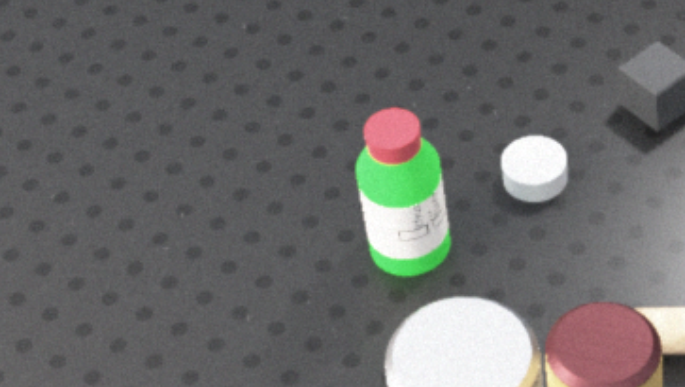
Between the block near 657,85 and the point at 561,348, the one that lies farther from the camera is the block near 657,85.
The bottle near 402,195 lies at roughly 1.008 meters from the camera.
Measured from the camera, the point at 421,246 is 1.042 meters away.
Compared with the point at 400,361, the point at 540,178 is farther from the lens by 0.191 meters.
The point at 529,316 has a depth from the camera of 1.028 meters.
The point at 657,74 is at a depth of 1.092 meters.
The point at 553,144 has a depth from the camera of 1.089 meters.
